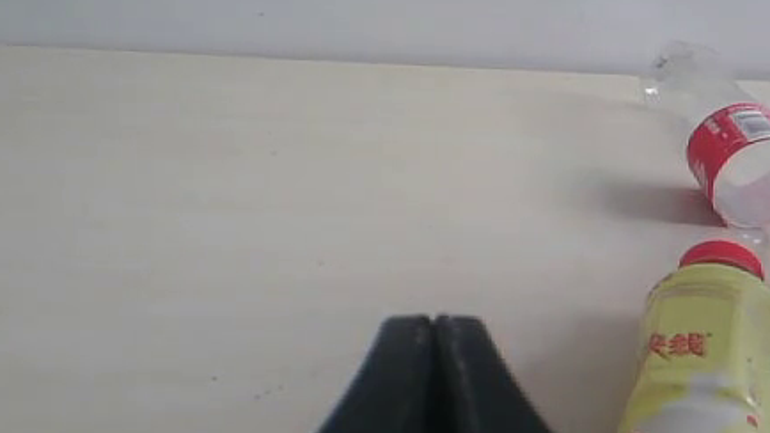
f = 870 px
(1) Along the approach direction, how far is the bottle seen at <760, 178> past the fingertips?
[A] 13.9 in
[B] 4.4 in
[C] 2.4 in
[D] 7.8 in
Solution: A
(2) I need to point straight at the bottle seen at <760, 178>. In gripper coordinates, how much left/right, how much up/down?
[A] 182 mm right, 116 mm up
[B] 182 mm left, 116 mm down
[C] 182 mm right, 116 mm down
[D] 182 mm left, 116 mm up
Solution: C
